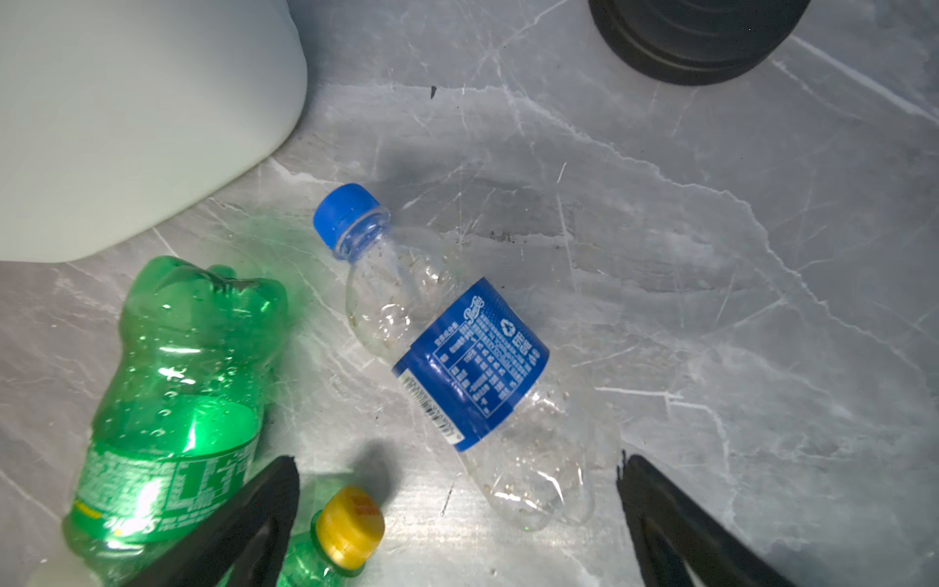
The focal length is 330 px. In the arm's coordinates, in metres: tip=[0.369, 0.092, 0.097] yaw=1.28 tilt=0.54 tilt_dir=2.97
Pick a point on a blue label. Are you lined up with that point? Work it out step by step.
Blue label: at (467, 356)
Where the gripper would land: (460, 433)
Error right in the picture ~ 0.003 m
Error up in the picture ~ 0.027 m
Picture right, in the arm's axes = (cos(yaw), sin(yaw)) = (cos(1.28), sin(1.28)) = (0.287, 0.958)
Picture up, in the arm's axes = (-sin(yaw), cos(yaw)) = (-0.958, 0.287)
Move = error right * picture right + error up * picture up = 0.003 * (0.287, 0.958) + 0.027 * (-0.958, 0.287) = (-0.025, 0.011) m
Goal = tip + move = (0.369, 0.092) + (-0.025, 0.011) = (0.344, 0.103) m
Length of the move = sqrt((-0.025)**2 + 0.011**2) = 0.027 m
Lined up (within 0.02 m)? 0.027 >= 0.02, so no
